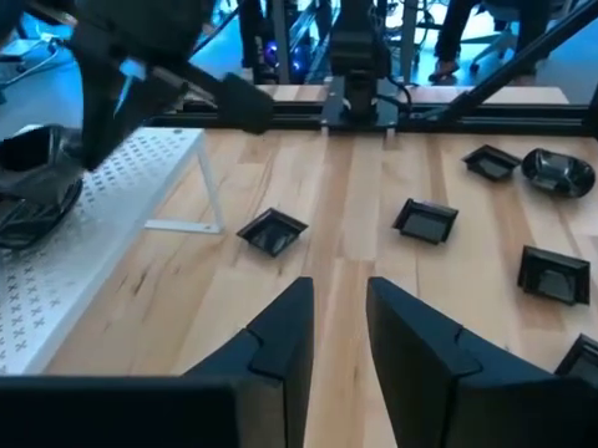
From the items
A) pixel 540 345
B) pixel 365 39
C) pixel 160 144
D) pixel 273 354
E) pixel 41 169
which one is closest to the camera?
pixel 273 354

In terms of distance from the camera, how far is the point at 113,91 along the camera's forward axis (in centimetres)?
26.0

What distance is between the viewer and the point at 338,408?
328 mm

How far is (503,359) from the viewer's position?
62 mm

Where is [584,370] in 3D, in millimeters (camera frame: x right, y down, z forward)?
(237, 121, 326)

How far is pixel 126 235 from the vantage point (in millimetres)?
306

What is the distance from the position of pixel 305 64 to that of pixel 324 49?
470 millimetres

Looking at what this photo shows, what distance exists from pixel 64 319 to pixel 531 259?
1.396ft

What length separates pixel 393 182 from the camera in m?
0.559

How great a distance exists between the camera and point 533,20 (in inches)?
93.68

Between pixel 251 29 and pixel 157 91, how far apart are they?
2306 millimetres

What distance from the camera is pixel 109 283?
0.456m

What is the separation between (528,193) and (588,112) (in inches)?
8.39

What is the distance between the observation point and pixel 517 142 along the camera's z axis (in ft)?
2.003

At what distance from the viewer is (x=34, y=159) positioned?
11.42 inches

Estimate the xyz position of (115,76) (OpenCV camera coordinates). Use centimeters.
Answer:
(-11.6, -9.3, 25.7)

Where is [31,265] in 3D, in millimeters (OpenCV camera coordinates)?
(-189, 29, 285)

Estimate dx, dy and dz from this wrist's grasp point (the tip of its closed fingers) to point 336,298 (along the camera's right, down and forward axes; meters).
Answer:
(0.027, 0.056, 0.306)

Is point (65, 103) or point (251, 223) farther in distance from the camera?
point (65, 103)

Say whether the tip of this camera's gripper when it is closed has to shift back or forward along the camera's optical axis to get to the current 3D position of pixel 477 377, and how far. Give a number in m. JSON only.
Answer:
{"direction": "back", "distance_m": 0.053}

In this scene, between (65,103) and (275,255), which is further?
(65,103)

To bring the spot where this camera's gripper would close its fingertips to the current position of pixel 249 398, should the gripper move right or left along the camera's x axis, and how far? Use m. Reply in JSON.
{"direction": "left", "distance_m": 0.017}

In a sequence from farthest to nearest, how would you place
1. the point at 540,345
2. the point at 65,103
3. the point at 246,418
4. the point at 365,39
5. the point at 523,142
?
the point at 65,103
the point at 523,142
the point at 365,39
the point at 540,345
the point at 246,418

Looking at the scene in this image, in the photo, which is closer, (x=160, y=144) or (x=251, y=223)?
(x=160, y=144)

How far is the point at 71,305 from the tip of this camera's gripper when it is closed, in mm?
216

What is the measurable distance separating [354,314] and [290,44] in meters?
1.865

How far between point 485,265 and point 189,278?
1.064ft
